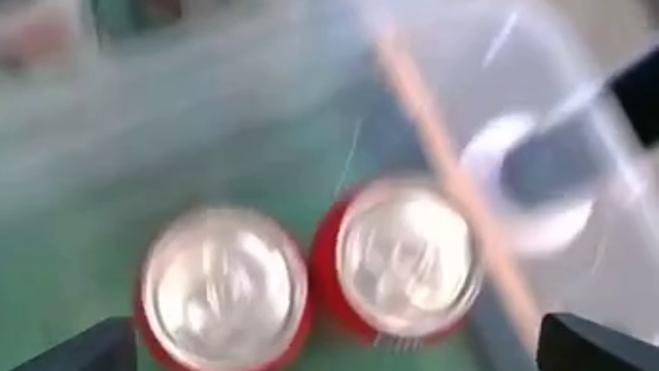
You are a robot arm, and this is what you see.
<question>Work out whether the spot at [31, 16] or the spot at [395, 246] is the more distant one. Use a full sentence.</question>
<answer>Between the spot at [31, 16] and the spot at [395, 246], the one lying at greater depth is the spot at [395, 246].</answer>
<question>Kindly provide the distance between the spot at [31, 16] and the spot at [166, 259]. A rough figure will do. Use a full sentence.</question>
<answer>The actual distance between the spot at [31, 16] and the spot at [166, 259] is close to 9 centimeters.</answer>
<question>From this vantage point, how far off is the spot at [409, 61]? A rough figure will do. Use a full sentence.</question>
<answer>Measured from the camera, the spot at [409, 61] is 23 centimeters away.</answer>
